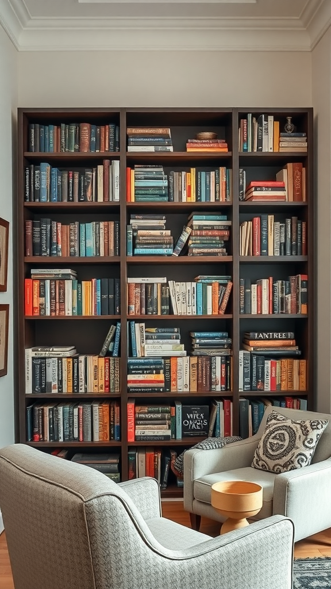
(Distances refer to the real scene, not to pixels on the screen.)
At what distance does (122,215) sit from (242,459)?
5.39 ft

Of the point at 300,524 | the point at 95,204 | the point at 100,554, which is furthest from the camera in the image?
the point at 95,204

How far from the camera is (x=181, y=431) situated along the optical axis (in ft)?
11.5

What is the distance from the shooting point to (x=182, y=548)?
1865 mm

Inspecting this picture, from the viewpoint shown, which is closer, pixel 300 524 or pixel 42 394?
pixel 300 524

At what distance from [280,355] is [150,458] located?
1101 millimetres

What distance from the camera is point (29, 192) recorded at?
3.47m

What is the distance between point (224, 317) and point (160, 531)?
66.1 inches

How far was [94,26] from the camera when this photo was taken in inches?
142

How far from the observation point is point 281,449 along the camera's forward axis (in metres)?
2.85

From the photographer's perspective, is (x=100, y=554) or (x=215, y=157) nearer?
(x=100, y=554)

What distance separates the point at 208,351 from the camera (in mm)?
3514

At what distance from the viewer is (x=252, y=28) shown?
365cm

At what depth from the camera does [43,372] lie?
11.4 ft

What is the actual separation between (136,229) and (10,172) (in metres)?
0.87

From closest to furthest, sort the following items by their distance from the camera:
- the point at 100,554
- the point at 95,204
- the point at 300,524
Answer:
the point at 100,554
the point at 300,524
the point at 95,204

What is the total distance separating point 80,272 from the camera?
375 cm

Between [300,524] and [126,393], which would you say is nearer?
[300,524]

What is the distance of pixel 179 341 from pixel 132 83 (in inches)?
70.8

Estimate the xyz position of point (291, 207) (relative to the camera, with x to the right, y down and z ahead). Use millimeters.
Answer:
(841, -579, 3609)

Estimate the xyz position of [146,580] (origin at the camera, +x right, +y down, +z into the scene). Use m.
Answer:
(-0.05, 0.74, 1.39)

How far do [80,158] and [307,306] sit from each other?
1756mm

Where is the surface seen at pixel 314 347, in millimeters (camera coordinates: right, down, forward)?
(971, 342, 3512)
